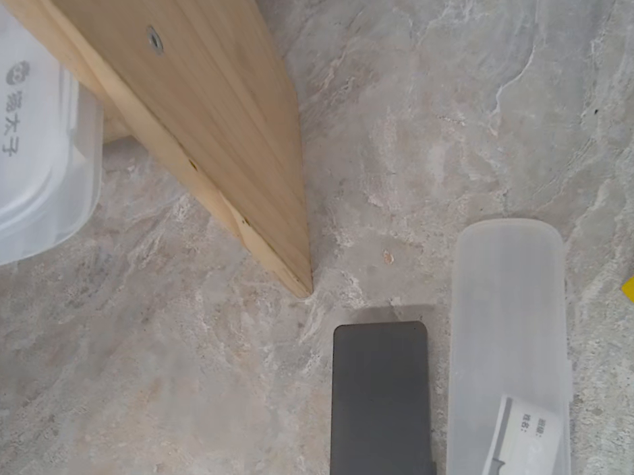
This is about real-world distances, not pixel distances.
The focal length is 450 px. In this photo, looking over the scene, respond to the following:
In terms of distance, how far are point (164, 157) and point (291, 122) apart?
0.694 feet

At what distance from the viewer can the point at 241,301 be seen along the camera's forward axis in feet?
1.28

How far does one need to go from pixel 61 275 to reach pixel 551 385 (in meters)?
0.45

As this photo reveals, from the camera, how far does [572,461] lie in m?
0.27

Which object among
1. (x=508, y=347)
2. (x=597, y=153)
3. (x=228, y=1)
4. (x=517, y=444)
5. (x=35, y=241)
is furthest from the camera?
(x=597, y=153)

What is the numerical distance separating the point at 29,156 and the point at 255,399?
241 millimetres

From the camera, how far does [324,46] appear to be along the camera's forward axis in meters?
0.47

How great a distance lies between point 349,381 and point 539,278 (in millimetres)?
149

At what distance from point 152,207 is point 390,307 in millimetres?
256

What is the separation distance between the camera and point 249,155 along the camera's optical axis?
0.29 metres

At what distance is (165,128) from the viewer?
0.20m

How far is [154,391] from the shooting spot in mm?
383

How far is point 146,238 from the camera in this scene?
1.476 ft

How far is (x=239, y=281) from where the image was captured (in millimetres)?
399

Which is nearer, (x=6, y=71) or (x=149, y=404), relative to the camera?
(x=6, y=71)

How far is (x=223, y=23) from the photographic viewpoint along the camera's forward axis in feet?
0.98

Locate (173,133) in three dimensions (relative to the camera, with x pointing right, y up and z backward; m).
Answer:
(-0.060, 0.040, -0.208)

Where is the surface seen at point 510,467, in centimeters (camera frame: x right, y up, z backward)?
(12.6, -13.9, -27.0)

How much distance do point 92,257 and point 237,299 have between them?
16.7 cm

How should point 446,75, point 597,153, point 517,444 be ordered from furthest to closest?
point 446,75, point 597,153, point 517,444

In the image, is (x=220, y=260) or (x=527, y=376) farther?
(x=220, y=260)

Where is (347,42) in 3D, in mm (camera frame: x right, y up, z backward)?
(31, 172, -467)

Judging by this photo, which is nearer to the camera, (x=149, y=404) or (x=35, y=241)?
(x=35, y=241)
